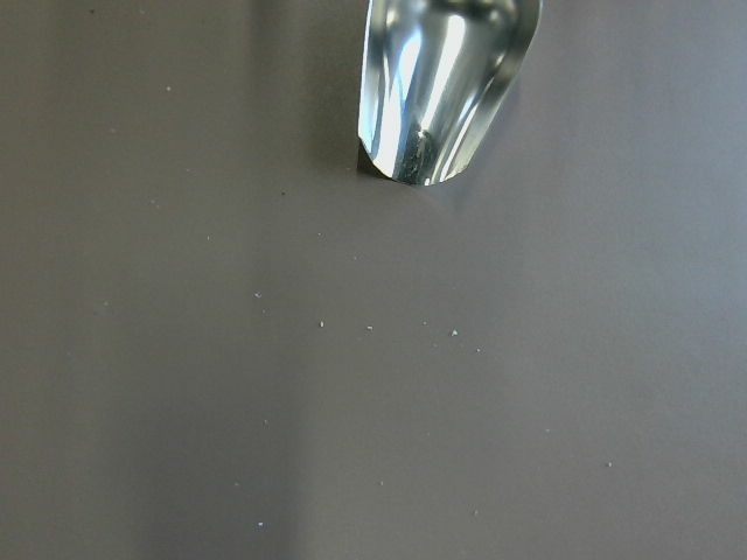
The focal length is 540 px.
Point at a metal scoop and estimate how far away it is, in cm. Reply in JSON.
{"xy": [441, 58], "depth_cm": 32.5}
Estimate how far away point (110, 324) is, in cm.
32.2
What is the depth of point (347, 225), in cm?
33.5
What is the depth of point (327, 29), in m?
0.35
